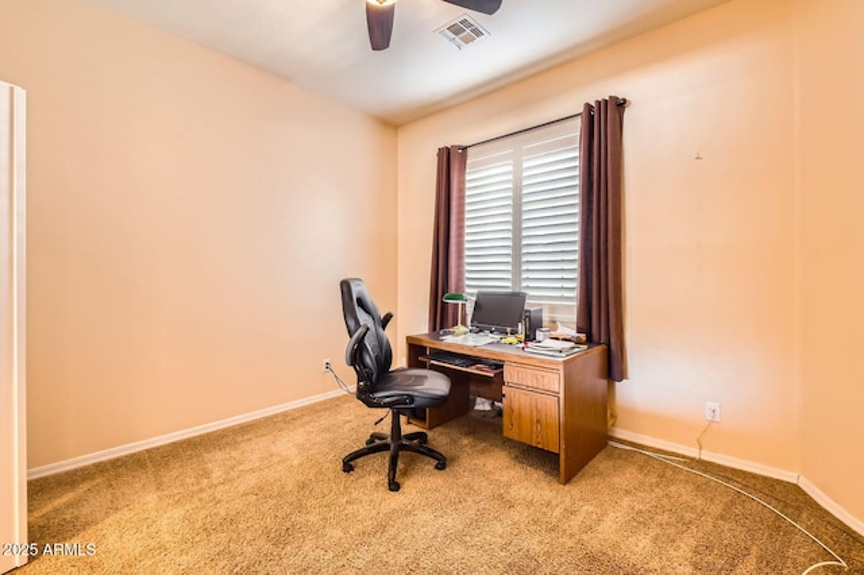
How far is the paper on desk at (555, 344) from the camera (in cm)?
243.9
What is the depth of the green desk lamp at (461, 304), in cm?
293.4
